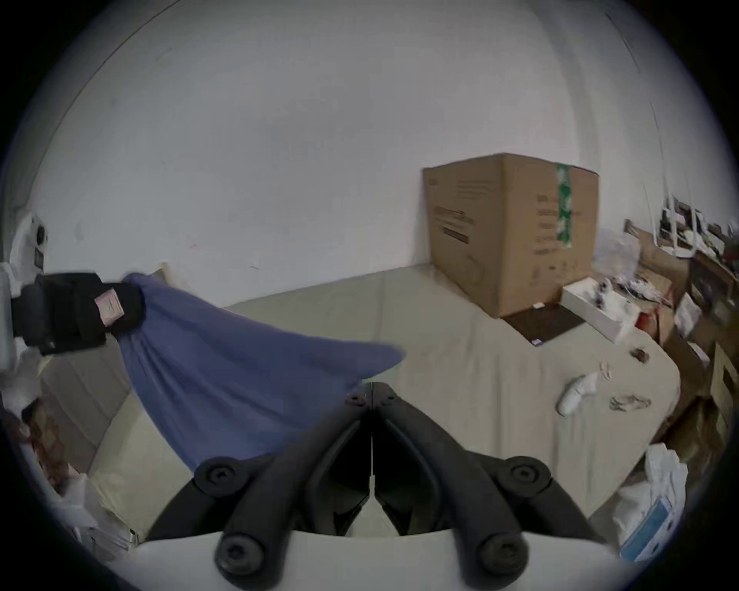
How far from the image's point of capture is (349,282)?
1.058 meters

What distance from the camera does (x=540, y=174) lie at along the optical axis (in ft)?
1.384

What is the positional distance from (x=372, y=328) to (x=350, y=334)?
0.073 m

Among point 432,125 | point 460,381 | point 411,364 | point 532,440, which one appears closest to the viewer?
point 532,440

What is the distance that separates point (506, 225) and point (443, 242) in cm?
43.9

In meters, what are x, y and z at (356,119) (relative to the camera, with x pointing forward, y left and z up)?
(0.793, 0.057, 0.815)

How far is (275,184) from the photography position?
0.881m

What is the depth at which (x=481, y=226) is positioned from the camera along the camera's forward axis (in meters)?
0.605

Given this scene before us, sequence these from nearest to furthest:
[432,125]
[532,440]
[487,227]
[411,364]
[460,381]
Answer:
[532,440] < [460,381] < [411,364] < [487,227] < [432,125]

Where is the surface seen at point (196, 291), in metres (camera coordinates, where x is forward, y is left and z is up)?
(1.026, 1.017, 0.026)

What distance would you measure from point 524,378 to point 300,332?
2.244 feet

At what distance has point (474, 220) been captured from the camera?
2.088 feet

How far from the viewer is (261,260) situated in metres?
1.026

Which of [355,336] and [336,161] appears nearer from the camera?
[355,336]

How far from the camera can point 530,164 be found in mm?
409

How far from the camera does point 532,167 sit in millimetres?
414

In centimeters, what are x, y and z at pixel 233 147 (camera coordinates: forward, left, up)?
(75.4, 65.5, 71.5)

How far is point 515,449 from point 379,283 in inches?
32.35

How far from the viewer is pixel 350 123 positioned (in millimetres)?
799

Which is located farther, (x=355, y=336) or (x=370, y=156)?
(x=370, y=156)

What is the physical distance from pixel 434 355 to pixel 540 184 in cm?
56.8

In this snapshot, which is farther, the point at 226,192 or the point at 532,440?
the point at 226,192

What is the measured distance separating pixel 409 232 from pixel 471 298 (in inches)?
19.43
